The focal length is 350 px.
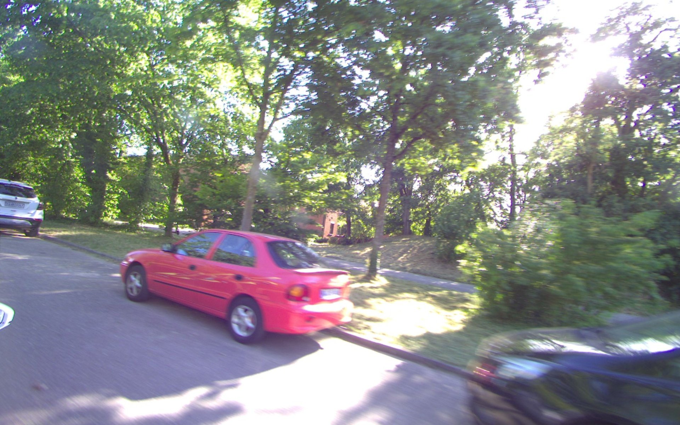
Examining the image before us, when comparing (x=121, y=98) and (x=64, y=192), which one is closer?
(x=121, y=98)

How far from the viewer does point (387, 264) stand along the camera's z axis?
19.3 m

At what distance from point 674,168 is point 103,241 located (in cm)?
2097

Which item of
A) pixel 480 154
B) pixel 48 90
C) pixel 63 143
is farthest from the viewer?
pixel 63 143

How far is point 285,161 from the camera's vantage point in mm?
13577

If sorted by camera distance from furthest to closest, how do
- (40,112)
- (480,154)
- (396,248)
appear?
(396,248) > (40,112) > (480,154)

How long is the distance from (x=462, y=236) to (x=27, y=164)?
23226 millimetres

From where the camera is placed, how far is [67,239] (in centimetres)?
1123

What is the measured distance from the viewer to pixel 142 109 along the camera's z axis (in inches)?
594

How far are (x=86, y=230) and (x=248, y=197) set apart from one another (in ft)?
31.0

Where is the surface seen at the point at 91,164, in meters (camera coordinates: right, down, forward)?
(-11.87, -2.65, 16.61)

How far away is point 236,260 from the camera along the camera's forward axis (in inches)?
199

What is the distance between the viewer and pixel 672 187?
14.7 metres

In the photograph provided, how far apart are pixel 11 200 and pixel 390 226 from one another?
2631 cm

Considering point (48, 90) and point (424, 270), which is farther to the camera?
point (424, 270)

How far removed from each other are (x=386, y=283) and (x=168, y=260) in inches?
283

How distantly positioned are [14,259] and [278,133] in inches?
324

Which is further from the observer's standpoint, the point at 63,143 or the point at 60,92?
the point at 63,143

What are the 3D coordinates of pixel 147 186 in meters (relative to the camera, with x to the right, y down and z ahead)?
(-9.57, -1.71, 17.22)

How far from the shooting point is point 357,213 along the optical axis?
91.0 feet

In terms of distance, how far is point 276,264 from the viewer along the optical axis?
179 inches

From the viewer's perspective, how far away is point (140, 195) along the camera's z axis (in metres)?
17.1

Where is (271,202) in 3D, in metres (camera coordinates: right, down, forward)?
(-2.48, -0.68, 12.41)
